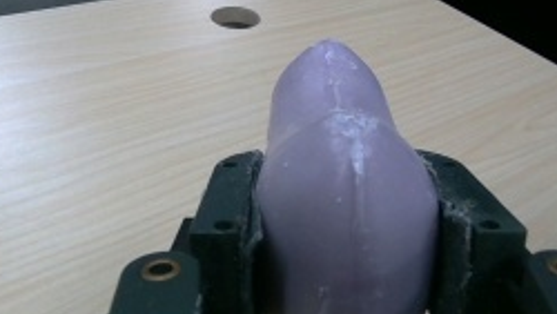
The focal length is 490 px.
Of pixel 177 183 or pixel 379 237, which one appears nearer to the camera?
pixel 379 237

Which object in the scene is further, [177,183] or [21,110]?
[21,110]

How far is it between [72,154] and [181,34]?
18.5 centimetres

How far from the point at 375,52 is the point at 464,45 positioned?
110 mm

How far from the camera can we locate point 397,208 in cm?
7.6

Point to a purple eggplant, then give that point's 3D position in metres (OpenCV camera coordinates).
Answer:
(344,223), at (0.010, 0.010, 0.073)

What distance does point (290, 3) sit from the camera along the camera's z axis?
54.3 cm

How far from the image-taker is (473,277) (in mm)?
74

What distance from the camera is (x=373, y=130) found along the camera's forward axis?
81 mm

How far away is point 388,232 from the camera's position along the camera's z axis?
74mm

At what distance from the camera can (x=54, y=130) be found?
1.115 ft

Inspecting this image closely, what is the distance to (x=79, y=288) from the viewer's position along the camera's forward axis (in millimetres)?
249

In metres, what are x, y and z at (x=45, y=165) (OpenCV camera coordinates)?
(-0.148, 0.006, 0.313)

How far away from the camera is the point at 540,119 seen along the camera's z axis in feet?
1.366

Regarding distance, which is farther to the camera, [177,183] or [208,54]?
[208,54]

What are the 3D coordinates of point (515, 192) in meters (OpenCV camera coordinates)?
(0.169, 0.025, 0.338)

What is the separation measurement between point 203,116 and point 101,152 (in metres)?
0.079

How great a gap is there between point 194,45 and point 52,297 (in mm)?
270
